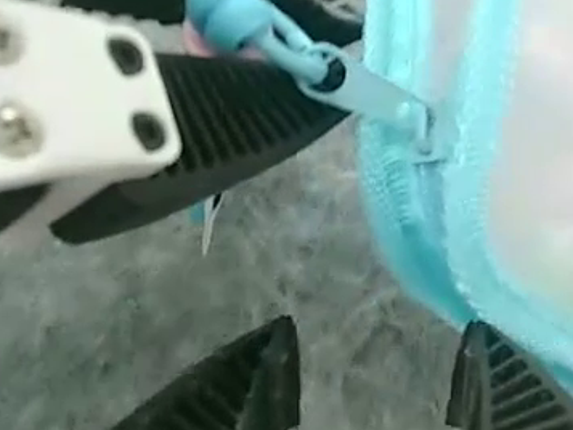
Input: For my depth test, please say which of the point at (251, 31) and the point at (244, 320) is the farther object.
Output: The point at (244, 320).
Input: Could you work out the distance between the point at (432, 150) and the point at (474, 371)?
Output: Best guess: 5.2 cm.
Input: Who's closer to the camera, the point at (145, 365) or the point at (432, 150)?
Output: Pretty sure it's the point at (432, 150).
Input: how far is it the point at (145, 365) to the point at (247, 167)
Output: That's roughly 12.6 cm.
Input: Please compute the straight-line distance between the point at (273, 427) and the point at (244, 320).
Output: roughly 11.3 cm
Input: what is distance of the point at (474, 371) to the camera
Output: The depth is 11.0 cm.
